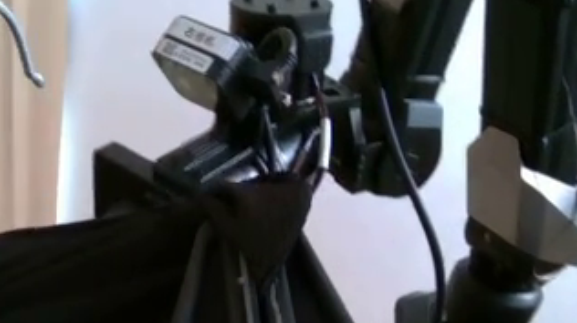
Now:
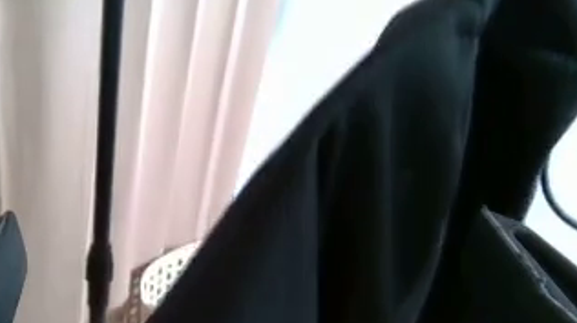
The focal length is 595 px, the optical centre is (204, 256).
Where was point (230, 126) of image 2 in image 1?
[38, 165]
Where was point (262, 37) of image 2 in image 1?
[57, 71]
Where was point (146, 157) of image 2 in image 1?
out of view
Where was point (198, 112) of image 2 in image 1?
out of view
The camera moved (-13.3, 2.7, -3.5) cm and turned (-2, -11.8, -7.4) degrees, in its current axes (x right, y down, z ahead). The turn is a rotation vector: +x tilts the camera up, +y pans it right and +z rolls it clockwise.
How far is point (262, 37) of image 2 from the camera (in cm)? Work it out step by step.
Same point in image 1: (57, 71)
Lens distortion: small
Without the rotation = (57, 71) rotated by (2, 11.8, 7.4) degrees = (207, 43)
Disparity in x = 207 − 262 = -55 px
Pixels from centre = 207 − 204 = 3 px
Depth = (focal length × move right − pixels from centre × move ahead) / disparity = (595 × (-13.3) − 3 × (-3.5)) / (-55) = (-7913.5 − (-10.5)) / (-55) = -7903 / (-55) = 143.7 cm
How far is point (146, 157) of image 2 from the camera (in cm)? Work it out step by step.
Same point in image 1: out of view, so can't triangulate
Depth by eye ≈ 115.0 cm
